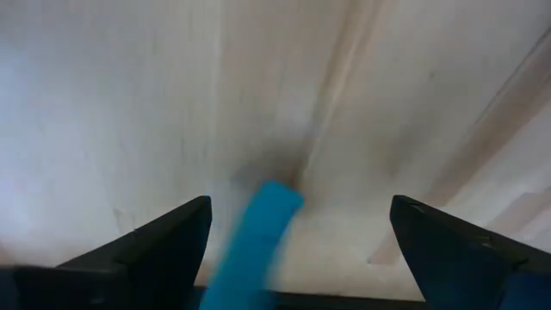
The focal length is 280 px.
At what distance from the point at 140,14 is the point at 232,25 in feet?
0.081

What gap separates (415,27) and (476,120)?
0.045 m

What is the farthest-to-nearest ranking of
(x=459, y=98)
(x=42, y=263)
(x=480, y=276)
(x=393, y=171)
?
(x=42, y=263) → (x=393, y=171) → (x=459, y=98) → (x=480, y=276)

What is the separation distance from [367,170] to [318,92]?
0.042 metres

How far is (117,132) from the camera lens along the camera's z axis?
0.100 m

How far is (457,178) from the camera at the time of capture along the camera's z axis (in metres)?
0.117

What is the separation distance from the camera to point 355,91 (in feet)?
0.295

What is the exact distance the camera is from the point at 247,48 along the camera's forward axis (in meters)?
0.081

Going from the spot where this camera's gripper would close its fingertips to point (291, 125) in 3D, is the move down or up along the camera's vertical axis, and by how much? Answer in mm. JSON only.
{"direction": "up", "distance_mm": 30}

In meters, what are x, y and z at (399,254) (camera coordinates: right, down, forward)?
(0.068, 0.055, 0.157)

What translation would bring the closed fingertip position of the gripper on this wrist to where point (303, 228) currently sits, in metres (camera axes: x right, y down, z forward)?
(0.003, 0.016, 0.030)

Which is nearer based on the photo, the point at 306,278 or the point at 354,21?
the point at 354,21

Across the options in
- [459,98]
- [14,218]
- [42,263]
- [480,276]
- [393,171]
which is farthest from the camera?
[42,263]

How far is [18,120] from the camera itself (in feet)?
0.318

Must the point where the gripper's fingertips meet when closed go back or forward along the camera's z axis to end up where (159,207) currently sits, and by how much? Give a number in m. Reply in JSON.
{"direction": "forward", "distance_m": 0.019}

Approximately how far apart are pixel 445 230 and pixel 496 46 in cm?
5.5

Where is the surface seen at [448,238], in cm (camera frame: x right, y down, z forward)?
(4.7, 2.2, 7.6)

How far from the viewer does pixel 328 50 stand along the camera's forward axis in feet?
0.266

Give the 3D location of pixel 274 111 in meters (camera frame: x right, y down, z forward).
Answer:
(-0.001, -0.016, 0.095)

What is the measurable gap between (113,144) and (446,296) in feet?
0.396

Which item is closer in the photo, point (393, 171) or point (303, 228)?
point (393, 171)

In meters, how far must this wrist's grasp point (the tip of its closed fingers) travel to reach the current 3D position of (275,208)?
0.011

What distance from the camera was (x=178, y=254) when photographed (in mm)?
78

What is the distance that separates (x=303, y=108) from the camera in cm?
9.4

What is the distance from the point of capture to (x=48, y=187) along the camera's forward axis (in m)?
0.120

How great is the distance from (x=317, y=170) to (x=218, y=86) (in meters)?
0.051

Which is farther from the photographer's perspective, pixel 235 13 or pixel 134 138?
pixel 134 138
